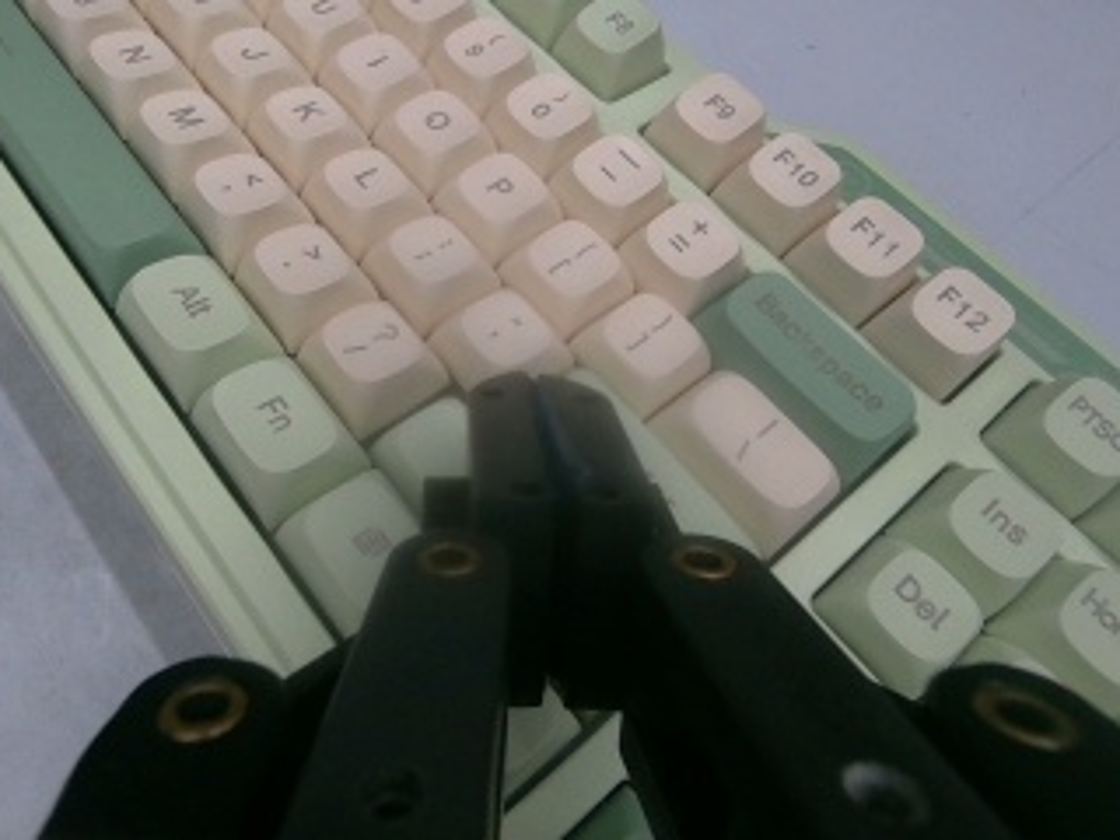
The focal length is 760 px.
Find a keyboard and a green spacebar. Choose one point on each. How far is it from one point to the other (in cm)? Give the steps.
Keyboard: pixel (316, 208), depth: about 13.2 cm
Green spacebar: pixel (110, 215), depth: about 12.2 cm
Offset in the image plane: about 3.1 cm
Depth offset = 13.2 - 12.2 = 1.0 cm
Distance = sqrt(offset in the image plane^2 + depth offset^2) = sqrt(3.1^2 + 1.0^2) = 3.3 cm
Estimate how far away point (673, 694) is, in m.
0.066
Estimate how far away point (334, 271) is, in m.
0.121
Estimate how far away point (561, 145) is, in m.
0.139
